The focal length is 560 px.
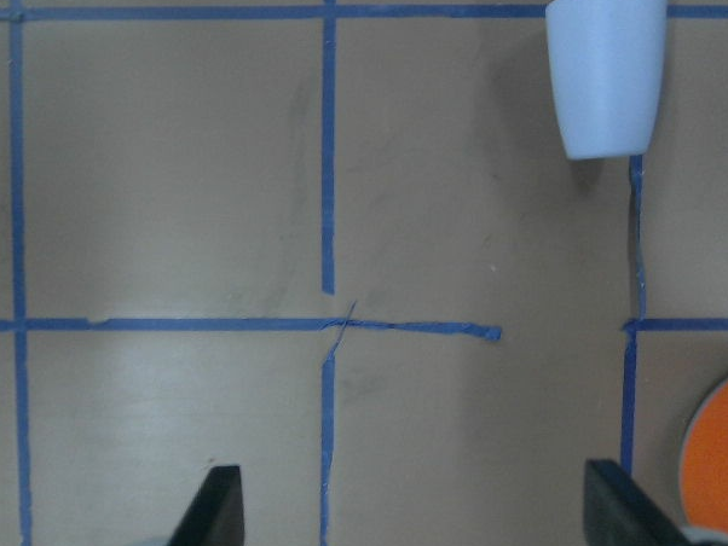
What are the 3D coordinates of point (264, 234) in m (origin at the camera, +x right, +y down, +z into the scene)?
(-0.078, -0.030, 0.439)

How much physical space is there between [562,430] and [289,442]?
21.7 cm

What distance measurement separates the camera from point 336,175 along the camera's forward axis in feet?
1.428

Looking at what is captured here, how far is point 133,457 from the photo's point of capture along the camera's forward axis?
0.450 metres

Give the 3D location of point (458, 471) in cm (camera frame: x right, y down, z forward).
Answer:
(7.6, 15.9, 44.8)

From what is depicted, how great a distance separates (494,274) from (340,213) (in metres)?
0.129

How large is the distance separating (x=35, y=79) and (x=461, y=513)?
18.82 inches

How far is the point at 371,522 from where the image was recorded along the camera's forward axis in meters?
0.451

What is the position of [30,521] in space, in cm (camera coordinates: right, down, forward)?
(-27.1, 20.2, 45.5)

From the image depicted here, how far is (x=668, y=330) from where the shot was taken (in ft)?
1.440

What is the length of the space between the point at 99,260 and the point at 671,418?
468 millimetres

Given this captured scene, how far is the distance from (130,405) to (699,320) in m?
0.455

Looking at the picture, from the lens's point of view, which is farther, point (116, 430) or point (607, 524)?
point (116, 430)

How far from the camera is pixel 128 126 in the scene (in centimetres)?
43.5

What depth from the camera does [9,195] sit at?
17.29 inches

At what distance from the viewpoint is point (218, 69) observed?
1.416ft

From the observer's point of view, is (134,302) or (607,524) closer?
(607,524)

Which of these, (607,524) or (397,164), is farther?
(397,164)

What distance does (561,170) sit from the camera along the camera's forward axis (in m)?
0.434

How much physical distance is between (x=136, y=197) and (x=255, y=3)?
176mm

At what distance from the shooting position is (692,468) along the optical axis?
16.57 inches
